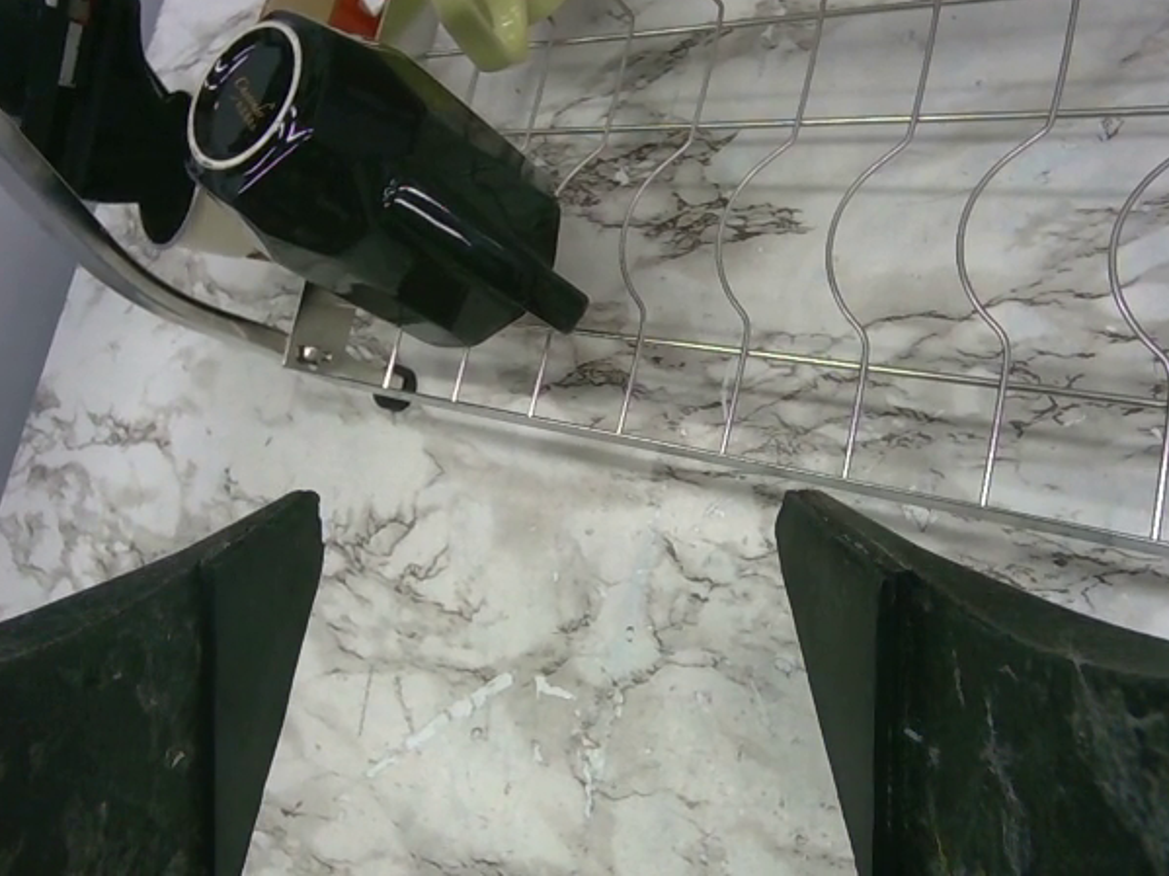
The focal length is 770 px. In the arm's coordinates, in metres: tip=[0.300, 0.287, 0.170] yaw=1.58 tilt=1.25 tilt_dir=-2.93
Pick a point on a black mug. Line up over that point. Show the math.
Black mug: pixel (375, 188)
Where the gripper would land: (774, 574)
Offset right in the image ≈ -0.069 m
Offset up in the image ≈ 0.103 m
Image right, in the arm's axes = (cos(yaw), sin(yaw)) = (cos(1.58), sin(1.58)) = (-0.009, 1.000)
Image up, in the arm's axes = (-sin(yaw), cos(yaw)) = (-1.000, -0.009)
Move = offset right × image right + offset up × image up = -0.069 × (-0.009, 1.000) + 0.103 × (-1.000, -0.009) = (-0.102, -0.070) m
New position = tip + move = (0.300, 0.287) + (-0.102, -0.070) = (0.198, 0.217) m
Distance to move = √((-0.102)² + (-0.070)²) = 0.124 m
Already lined up (within 0.02 m)? 0.124 ≥ 0.02, so no
